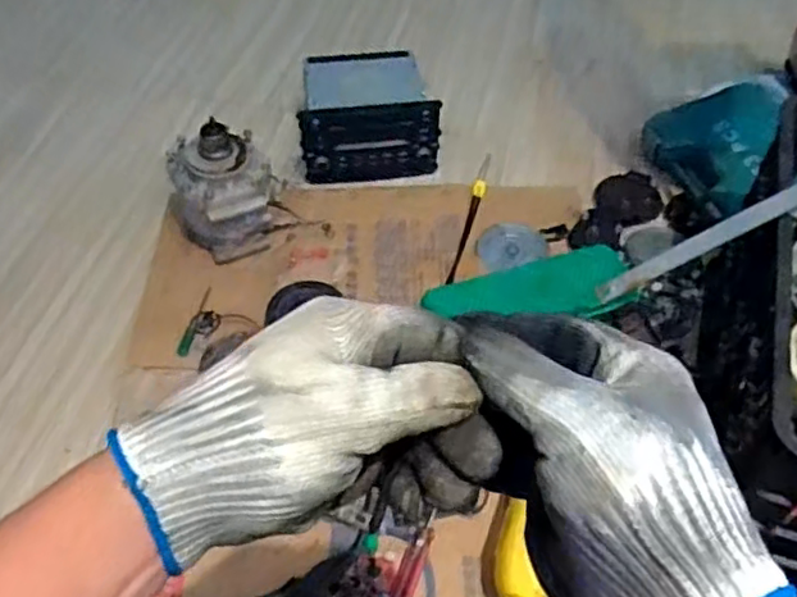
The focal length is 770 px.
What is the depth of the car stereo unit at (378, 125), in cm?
123.3
